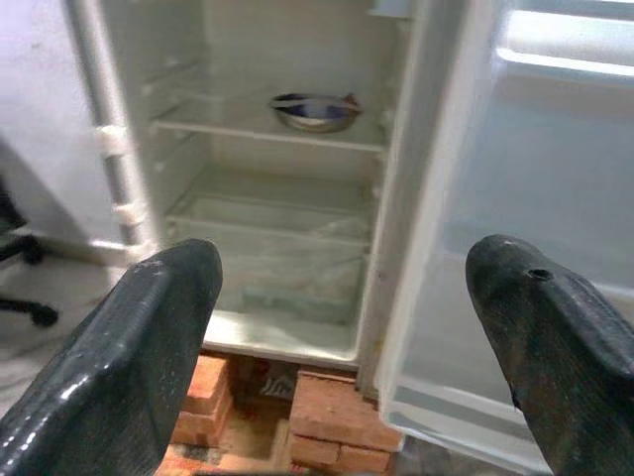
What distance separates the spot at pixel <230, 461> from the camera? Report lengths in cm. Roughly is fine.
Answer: 83
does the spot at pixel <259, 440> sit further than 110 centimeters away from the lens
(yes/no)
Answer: no
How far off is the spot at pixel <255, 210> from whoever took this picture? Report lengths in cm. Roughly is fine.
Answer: 83
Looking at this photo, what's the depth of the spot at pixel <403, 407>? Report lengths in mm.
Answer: 597
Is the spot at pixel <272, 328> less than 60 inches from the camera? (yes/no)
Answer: yes
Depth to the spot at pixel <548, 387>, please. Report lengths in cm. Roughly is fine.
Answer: 7
